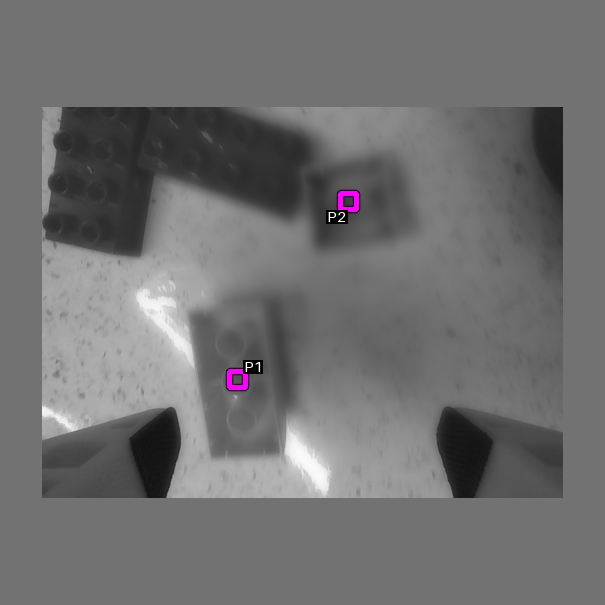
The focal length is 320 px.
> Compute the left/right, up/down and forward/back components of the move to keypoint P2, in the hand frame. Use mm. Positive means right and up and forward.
15, 54, 59
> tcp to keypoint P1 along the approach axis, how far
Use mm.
35
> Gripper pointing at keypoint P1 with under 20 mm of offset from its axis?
no
